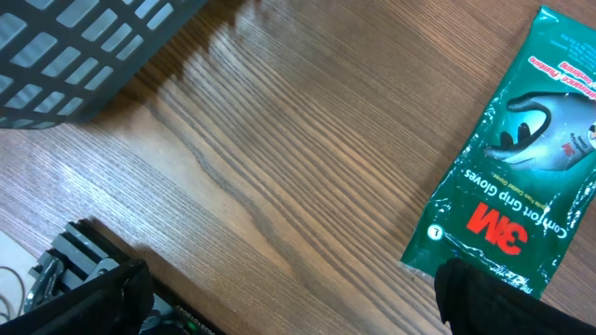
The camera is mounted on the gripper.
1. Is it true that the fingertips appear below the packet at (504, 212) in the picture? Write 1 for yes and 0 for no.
1
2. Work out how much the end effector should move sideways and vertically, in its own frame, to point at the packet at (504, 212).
196 millimetres to the right, 91 millimetres down
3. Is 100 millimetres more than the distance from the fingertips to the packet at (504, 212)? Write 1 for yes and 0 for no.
0
